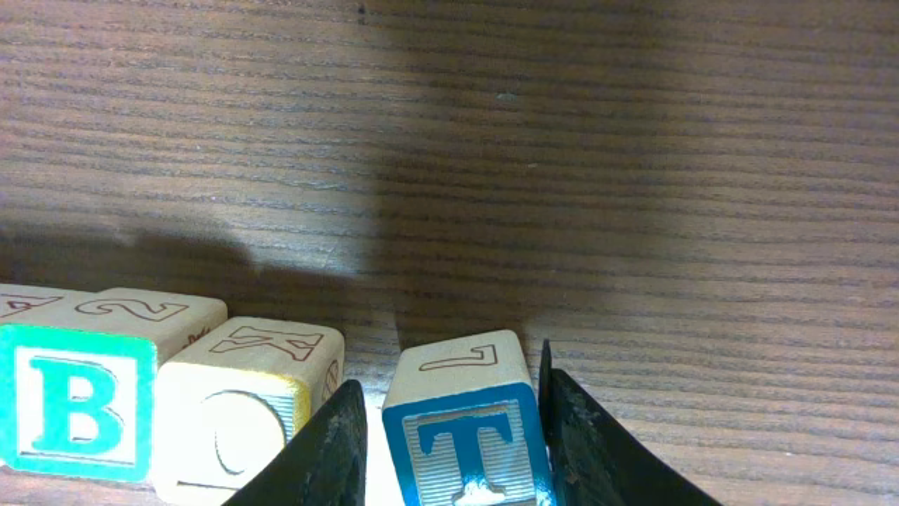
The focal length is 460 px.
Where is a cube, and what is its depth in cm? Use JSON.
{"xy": [86, 349], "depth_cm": 8.5}
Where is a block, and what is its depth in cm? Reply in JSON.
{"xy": [464, 430], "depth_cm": 8.1}
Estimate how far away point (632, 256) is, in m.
0.112
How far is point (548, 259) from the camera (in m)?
0.112
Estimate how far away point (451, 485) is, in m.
0.082
